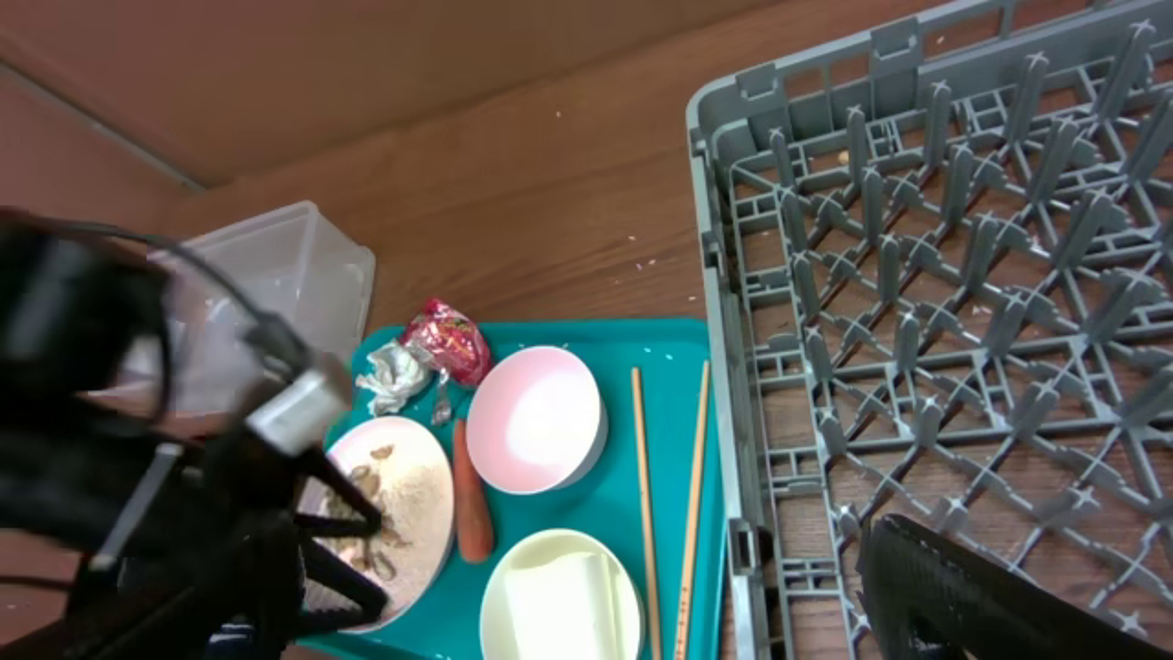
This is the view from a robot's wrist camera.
the bowl near [536, 413], width
Tell me briefly.

11.3 centimeters

How do the dish rack near [992, 396] and the bowl near [536, 413] compare, which is closer to the camera? Answer in a sentence.

The dish rack is closest.

Where along the depth axis is the teal tray near [662, 347], counting from the camera? Answer in a sentence.

It's roughly 49.6 centimeters from the lens.

